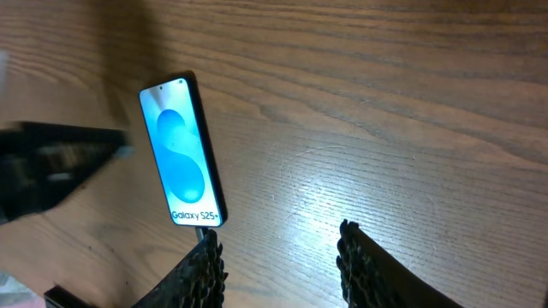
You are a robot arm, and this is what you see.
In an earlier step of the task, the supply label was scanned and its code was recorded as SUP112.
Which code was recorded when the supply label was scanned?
The recorded code was SUP112.

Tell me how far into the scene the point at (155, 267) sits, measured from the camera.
approx. 0.369 m

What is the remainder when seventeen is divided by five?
The remainder is two.

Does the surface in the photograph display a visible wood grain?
Yes, the surface displays a visible wood grain.

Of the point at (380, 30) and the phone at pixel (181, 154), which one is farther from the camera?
the phone at pixel (181, 154)

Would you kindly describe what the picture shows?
The picture shows a light-blue-faced item labelled Galaxy S25+ lying on a brown wooden surface, with black ridged gripper fingers at the lower edge and a blurred dark object at the left.

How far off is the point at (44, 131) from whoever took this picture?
approx. 0.201 m

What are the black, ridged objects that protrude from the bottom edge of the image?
Gripper fingers

